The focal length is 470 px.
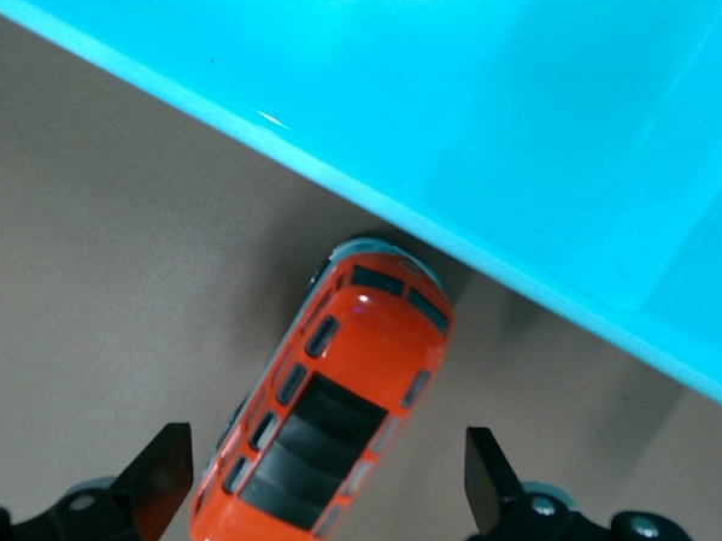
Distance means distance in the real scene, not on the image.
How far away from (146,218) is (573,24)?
0.19m

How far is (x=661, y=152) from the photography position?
0.19 meters

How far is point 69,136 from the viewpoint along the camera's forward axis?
180 mm

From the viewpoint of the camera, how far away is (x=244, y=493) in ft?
0.49

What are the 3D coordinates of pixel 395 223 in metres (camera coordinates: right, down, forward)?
(0.013, -0.018, 0.180)

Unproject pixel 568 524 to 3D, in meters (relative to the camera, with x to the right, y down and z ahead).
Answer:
(0.044, 0.054, 0.099)

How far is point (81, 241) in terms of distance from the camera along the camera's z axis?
0.19 metres

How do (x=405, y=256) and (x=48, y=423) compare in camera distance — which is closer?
(x=405, y=256)

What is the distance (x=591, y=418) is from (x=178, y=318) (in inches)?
7.34

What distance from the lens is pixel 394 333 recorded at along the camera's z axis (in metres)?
0.14

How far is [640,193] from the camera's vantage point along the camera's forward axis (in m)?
0.19

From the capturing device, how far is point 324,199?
0.618ft

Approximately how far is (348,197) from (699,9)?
157mm

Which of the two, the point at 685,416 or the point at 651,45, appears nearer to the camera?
the point at 651,45

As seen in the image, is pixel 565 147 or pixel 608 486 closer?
pixel 565 147

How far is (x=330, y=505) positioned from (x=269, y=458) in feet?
0.09

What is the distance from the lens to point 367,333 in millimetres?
144
